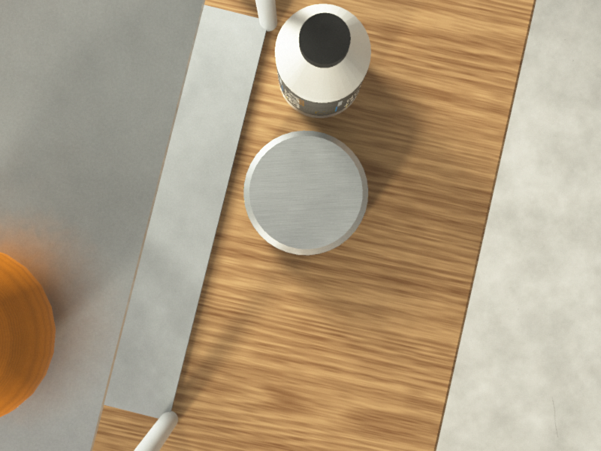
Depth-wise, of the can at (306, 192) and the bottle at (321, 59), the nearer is the bottle.
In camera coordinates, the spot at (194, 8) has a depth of 39 cm.
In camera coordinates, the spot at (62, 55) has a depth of 39 cm.
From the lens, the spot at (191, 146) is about 71 cm away.
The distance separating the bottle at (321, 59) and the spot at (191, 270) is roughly 20 cm.
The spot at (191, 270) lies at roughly 71 cm from the camera.
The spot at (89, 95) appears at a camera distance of 39 cm.
